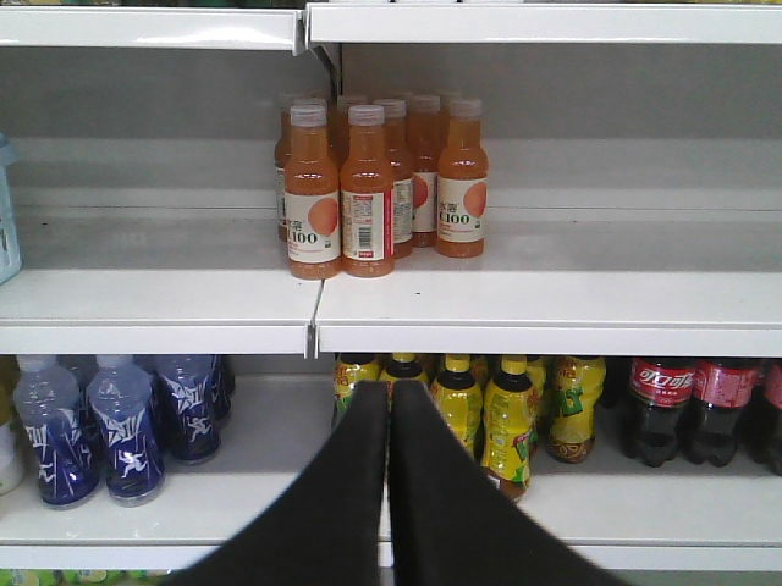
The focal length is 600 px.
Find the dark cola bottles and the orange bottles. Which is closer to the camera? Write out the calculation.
Dark cola bottles: at (714, 421), depth ≈ 83.3 cm
Orange bottles: at (368, 183), depth ≈ 69.2 cm
Compare the depths: 69.2 < 83.3
Closer: orange bottles
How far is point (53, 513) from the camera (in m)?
0.781
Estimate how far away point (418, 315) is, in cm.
64.8
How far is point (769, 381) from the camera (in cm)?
82.6
